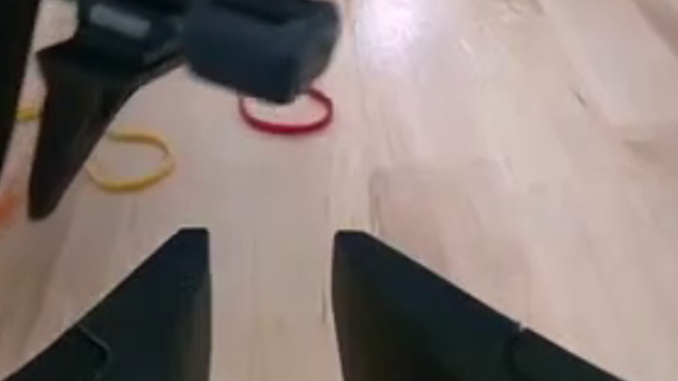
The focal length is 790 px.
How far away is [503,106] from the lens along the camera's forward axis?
33.3 centimetres

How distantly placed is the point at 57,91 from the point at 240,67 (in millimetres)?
66

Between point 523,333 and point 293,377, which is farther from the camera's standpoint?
point 293,377

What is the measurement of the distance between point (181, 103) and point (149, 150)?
0.111 ft

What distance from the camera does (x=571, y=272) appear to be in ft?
0.86

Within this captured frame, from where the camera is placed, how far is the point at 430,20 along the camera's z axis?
389mm

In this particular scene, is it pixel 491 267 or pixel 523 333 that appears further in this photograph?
pixel 491 267

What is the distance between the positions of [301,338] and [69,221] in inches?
3.99

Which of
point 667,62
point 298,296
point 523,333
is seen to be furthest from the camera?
point 667,62

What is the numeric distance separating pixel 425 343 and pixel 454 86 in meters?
0.28

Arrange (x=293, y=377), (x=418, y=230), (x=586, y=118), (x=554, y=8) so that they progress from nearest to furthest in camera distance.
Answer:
(x=293, y=377)
(x=418, y=230)
(x=586, y=118)
(x=554, y=8)

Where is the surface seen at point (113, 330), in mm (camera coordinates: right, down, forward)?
(-21, 13, 74)

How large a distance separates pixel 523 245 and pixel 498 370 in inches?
8.13

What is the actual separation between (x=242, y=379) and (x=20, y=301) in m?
0.08

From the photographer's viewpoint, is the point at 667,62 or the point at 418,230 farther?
the point at 667,62

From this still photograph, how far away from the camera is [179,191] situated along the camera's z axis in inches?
11.57

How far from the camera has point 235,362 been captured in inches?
9.24

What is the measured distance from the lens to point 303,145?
1.036 feet

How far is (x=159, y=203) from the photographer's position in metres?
0.29

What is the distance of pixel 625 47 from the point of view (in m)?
0.36

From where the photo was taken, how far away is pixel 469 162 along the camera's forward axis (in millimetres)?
305

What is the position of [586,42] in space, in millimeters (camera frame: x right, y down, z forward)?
(108, -66, 370)

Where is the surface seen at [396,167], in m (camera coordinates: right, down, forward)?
(0.020, -0.009, 0.304)
